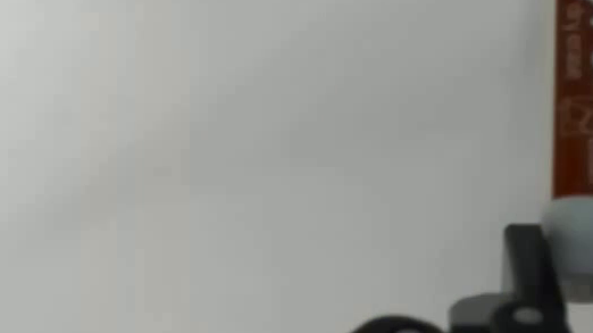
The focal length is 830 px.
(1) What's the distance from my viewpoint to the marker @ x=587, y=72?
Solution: 17.3 centimeters
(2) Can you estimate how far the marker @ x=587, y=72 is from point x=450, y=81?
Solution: 10.7 centimeters
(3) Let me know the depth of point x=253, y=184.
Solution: 28.8 centimeters
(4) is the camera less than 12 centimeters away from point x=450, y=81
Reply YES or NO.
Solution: NO
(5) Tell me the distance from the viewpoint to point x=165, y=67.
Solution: 28.1 centimeters
